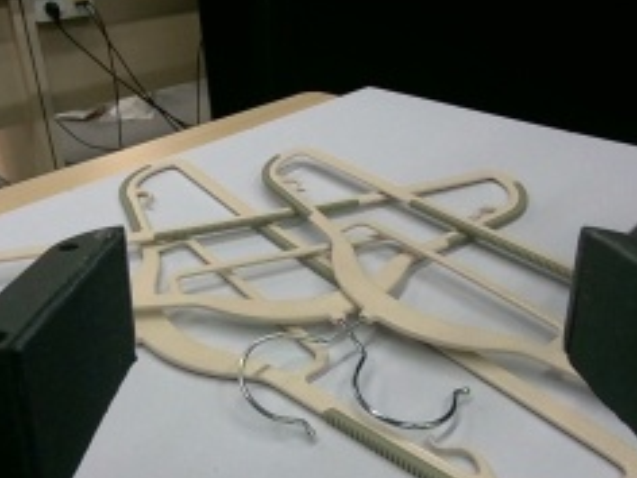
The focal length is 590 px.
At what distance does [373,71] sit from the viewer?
136.2 centimetres

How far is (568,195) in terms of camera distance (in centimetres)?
46.0

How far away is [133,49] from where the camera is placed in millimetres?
1747

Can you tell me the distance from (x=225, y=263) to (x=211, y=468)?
15.2 centimetres

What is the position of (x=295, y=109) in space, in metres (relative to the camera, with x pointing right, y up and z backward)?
(-0.028, 0.158, -0.707)

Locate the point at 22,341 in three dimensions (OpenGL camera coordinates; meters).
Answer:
(-0.033, -0.012, -0.065)

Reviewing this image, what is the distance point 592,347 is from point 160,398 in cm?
22.0

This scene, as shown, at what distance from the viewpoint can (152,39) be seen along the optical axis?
1.78m

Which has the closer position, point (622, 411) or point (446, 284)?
point (622, 411)

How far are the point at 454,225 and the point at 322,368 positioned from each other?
0.557ft

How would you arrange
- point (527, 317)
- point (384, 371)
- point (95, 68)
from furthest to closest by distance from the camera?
point (95, 68) → point (527, 317) → point (384, 371)

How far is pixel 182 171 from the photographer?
49.7cm

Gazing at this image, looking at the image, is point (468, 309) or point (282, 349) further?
point (468, 309)

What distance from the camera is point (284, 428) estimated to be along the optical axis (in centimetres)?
25.8

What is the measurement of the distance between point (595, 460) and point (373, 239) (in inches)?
7.70

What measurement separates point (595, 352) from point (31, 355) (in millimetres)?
82

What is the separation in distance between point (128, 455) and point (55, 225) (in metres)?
0.23

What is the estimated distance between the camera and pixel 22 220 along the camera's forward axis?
42.4 cm

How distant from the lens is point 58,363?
0.07m

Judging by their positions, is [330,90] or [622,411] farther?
[330,90]

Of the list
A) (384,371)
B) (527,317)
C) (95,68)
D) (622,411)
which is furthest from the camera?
(95,68)

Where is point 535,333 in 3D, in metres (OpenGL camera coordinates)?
(0.115, -0.050, -0.316)

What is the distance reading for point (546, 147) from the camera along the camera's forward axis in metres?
0.55
